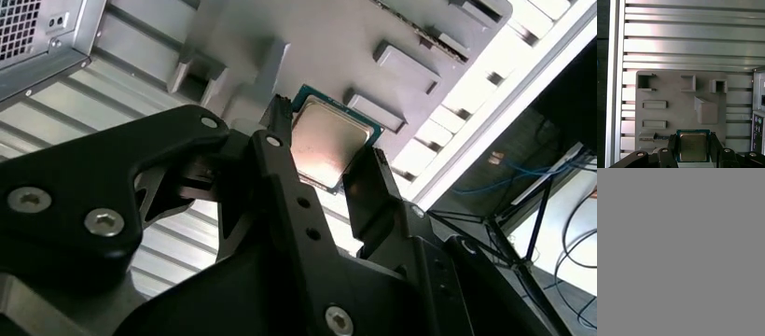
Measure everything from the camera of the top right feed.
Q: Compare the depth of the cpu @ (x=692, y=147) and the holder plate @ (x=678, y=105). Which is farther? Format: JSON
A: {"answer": "holder plate"}
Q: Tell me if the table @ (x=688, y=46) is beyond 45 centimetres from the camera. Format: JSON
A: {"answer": false}
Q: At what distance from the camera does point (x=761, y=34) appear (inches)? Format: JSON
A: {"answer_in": 13.4}
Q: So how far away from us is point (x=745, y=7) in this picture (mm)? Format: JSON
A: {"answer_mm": 341}
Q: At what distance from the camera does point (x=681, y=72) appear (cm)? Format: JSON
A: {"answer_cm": 33.4}
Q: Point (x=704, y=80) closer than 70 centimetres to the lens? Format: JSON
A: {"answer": true}
